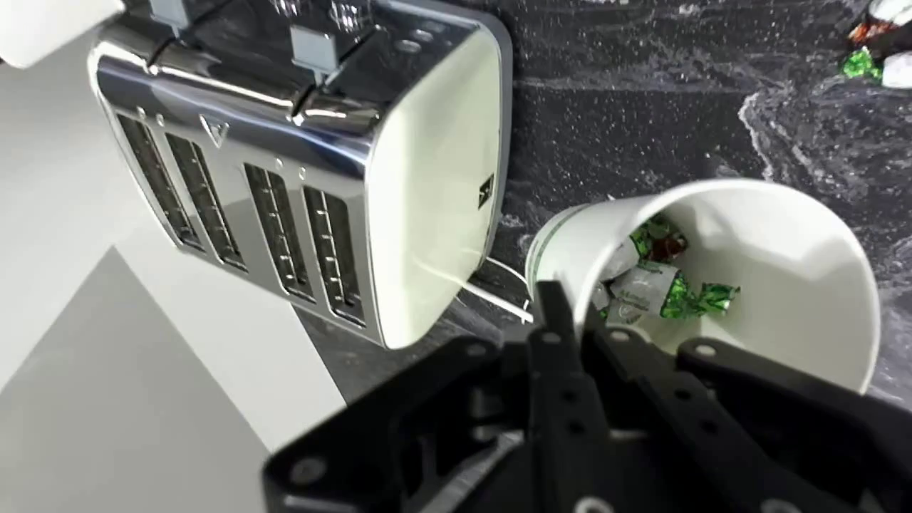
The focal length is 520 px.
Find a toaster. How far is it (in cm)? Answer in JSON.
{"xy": [308, 115], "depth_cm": 31.9}
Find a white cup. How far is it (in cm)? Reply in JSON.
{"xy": [793, 293], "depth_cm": 16.8}
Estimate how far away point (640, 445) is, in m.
0.094
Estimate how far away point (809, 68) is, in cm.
31.6
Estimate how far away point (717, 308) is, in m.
0.198
